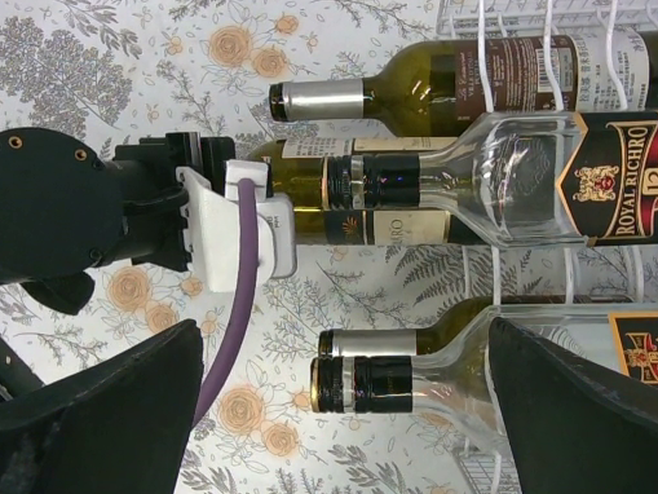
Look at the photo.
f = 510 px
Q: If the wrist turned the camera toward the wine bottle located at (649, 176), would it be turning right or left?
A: right
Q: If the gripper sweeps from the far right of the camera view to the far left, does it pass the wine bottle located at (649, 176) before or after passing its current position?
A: before
